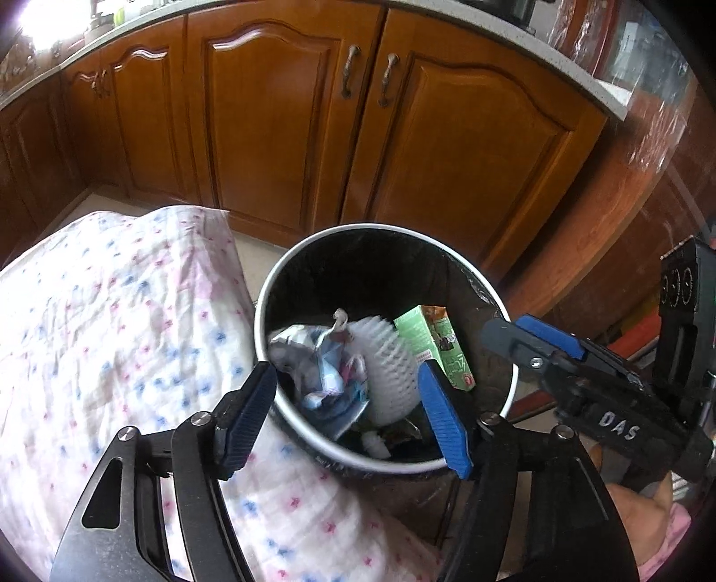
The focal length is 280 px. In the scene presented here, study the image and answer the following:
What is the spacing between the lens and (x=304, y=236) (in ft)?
2.44

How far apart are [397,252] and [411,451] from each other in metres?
0.18

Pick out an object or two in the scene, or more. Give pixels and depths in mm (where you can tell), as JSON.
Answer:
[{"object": "crumpled printed wrapper", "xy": [322, 367], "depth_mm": 159}, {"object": "floral pink-and-blue cloth", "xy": [112, 323], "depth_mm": 163}, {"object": "white foam net sleeve", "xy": [394, 363]}, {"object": "round trash bin", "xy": [264, 296], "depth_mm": 174}, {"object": "green drink carton", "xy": [432, 338], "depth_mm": 212}]

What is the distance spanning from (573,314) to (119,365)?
2.326 ft

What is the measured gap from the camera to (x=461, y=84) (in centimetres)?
34.1

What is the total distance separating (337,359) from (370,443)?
86mm

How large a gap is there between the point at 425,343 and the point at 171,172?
0.88 m

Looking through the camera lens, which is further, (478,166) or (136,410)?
(478,166)

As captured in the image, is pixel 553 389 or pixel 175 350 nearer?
pixel 553 389

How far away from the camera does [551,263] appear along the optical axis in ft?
1.69

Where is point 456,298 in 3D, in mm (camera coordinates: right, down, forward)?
(106, 4, 248)

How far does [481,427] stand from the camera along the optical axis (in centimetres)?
7.0

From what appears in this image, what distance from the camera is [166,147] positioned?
1.999ft

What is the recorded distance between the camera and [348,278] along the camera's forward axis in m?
0.26

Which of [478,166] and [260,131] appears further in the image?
[260,131]

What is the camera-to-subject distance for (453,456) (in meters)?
0.07

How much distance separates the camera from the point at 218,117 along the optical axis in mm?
512

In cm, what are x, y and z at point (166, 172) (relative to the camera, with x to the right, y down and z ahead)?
(-57.3, -39.2, 69.0)
